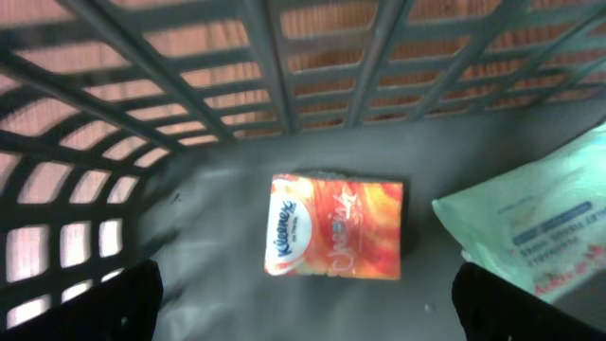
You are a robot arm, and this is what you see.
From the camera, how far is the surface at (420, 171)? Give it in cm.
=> 19.3
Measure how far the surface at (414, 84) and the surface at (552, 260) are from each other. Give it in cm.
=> 12.9
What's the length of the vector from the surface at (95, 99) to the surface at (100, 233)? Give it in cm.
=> 9.1
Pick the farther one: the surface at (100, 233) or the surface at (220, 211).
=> surface at (220, 211)
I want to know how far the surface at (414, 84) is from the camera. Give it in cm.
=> 13.3
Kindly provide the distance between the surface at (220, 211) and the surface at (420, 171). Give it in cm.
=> 12.9
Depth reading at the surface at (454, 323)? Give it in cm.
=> 18.5
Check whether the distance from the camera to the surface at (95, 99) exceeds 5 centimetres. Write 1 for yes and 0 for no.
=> 1
